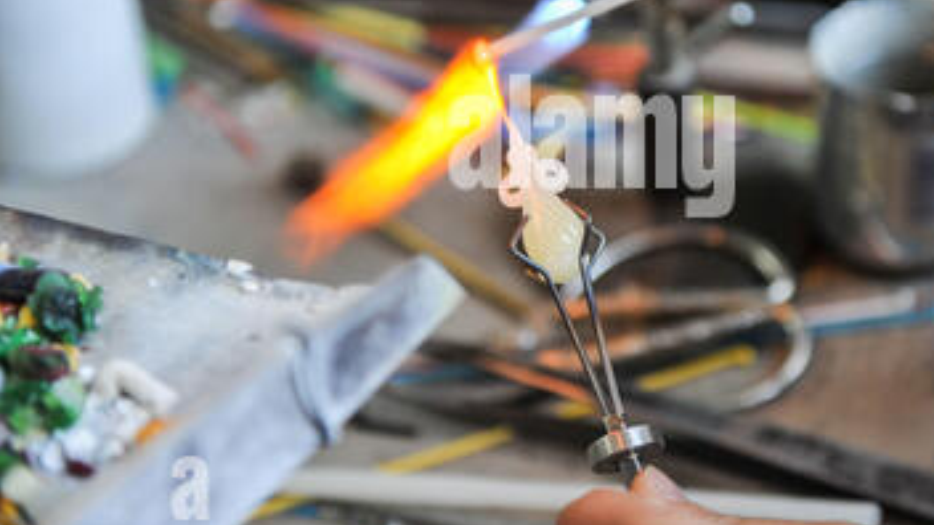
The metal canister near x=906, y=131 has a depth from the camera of 779 mm.
